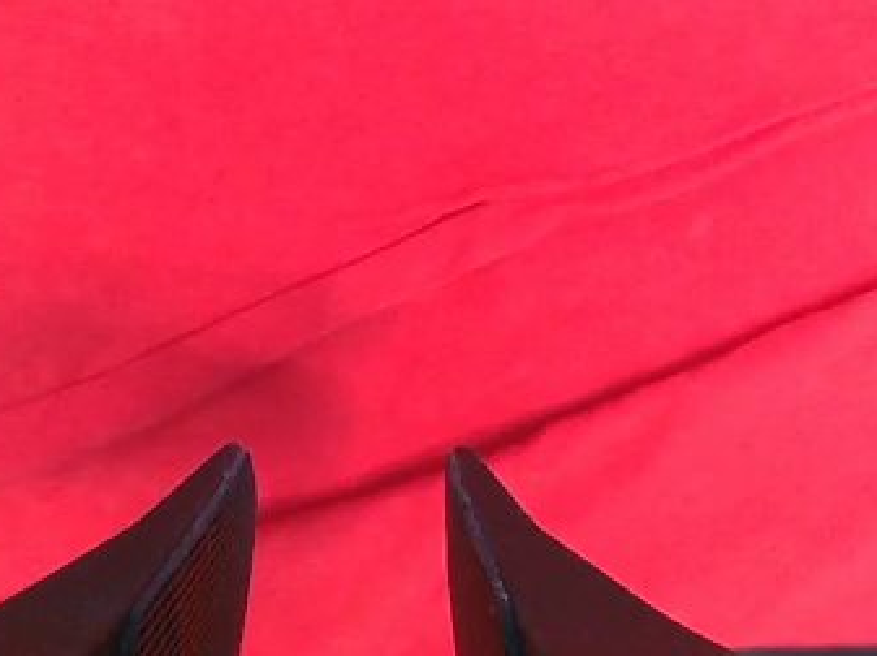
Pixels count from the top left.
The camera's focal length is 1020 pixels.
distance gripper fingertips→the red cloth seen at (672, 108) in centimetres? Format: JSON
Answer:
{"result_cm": 8.4}
